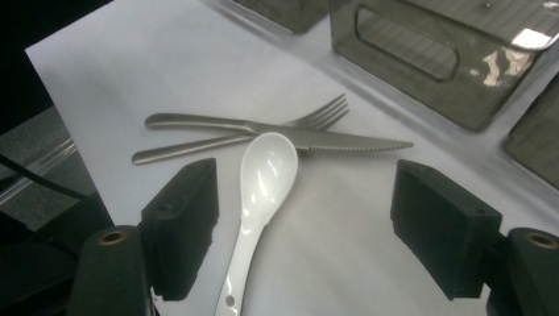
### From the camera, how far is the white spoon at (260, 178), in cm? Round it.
approximately 21cm

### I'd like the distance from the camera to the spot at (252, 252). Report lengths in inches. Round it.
approximately 7in

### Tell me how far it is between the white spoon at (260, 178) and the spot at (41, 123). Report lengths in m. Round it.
approximately 1.47m

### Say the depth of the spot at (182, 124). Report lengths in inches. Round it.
approximately 10in

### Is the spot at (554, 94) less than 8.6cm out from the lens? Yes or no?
no

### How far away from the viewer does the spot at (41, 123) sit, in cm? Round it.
approximately 124cm

